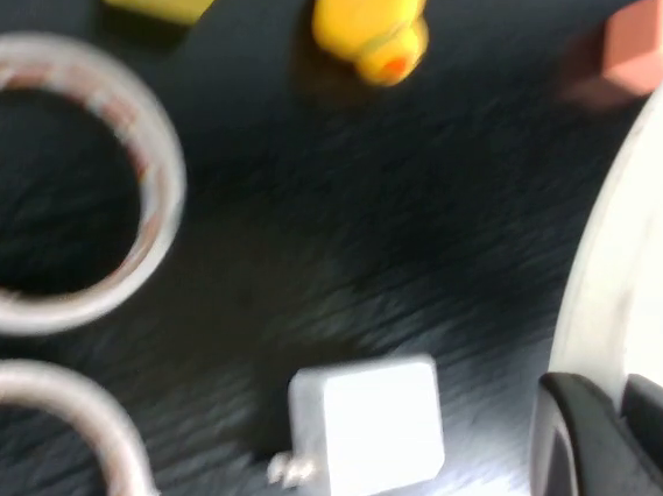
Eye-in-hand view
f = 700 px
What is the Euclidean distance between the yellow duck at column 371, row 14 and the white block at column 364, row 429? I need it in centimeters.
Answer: About 17.5 cm.
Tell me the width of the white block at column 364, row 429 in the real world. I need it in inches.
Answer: Probably around 2.5 in.
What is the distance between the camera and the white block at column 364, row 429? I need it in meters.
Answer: Around 0.278 m.
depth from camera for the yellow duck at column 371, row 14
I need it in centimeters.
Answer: 30.5 cm.
